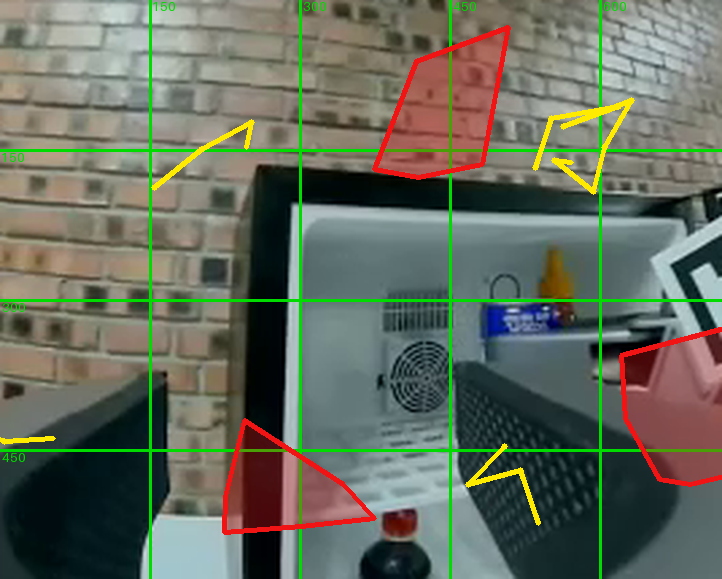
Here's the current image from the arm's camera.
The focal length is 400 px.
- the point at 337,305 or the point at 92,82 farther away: point at 92,82
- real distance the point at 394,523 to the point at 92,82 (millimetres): 812
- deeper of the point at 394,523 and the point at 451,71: point at 451,71
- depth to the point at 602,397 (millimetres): 78
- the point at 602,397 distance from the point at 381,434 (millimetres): 381
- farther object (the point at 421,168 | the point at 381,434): point at 421,168
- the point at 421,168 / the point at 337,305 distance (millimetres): 441
